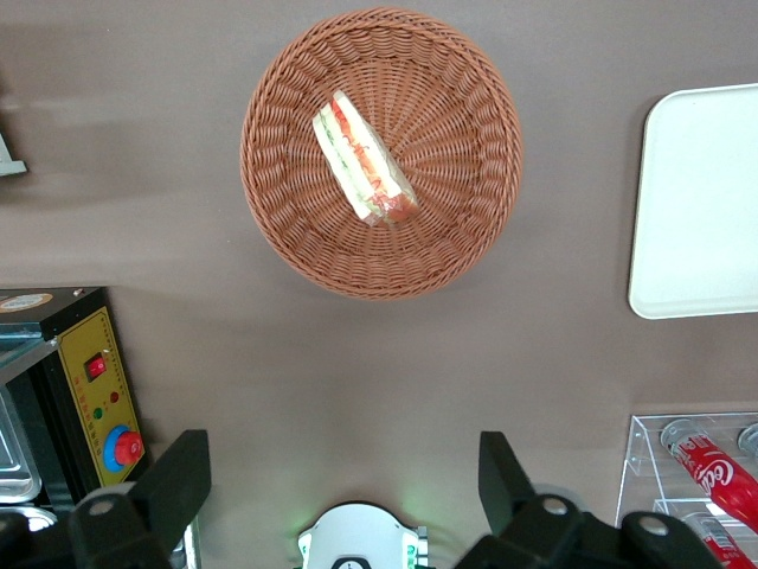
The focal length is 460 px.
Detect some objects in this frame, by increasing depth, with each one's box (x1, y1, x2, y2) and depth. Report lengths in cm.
- wrapped sandwich: [313, 91, 418, 226]; 41.7 cm
- brown wicker basket: [240, 8, 521, 300]; 49.4 cm
- black and yellow oven: [0, 287, 148, 518]; 52.2 cm
- red soda bottle: [661, 418, 758, 533]; 53.6 cm
- white tray: [629, 84, 758, 319]; 55.0 cm
- red soda bottle: [682, 512, 756, 569]; 59.4 cm
- clear acrylic box: [616, 413, 758, 562]; 66.9 cm

